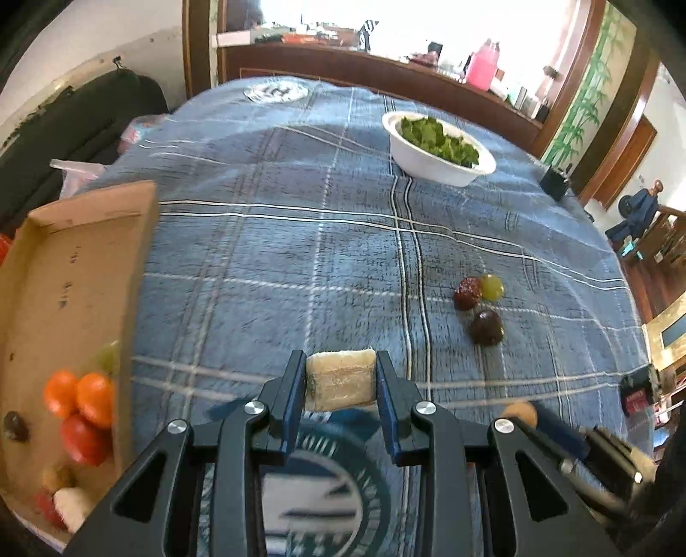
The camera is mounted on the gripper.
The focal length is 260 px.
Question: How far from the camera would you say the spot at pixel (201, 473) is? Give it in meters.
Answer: 0.061 m

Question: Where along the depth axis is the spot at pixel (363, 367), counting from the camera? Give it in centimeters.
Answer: 10.3 cm

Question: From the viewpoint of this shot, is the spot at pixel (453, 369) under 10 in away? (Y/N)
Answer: Y

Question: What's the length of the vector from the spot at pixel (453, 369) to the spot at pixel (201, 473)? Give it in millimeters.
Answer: 165 mm

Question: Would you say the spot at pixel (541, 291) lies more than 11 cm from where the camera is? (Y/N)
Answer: Y

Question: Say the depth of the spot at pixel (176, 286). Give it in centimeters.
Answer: 17.2 cm

